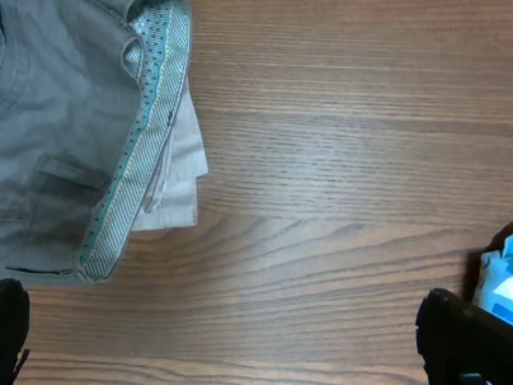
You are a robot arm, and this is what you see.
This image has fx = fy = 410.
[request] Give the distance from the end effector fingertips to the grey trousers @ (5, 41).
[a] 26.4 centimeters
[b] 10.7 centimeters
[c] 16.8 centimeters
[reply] a
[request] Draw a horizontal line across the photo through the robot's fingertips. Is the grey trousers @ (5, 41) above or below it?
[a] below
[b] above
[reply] b
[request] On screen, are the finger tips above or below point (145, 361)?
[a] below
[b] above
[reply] b
